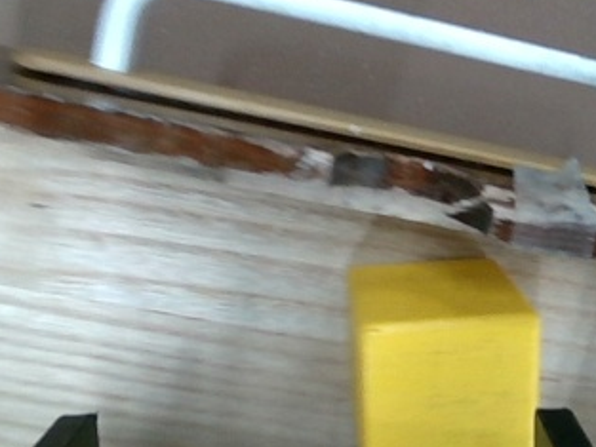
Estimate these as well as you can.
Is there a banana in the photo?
No, there is no banana in view.
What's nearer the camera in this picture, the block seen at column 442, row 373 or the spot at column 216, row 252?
The block seen at column 442, row 373
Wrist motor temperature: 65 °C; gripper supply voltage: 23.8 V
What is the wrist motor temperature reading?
65 °C
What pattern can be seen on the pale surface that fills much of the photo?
It has streaky lines running across it, like wood grain.
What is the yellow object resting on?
A pale wooden surface
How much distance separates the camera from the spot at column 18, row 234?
235 mm
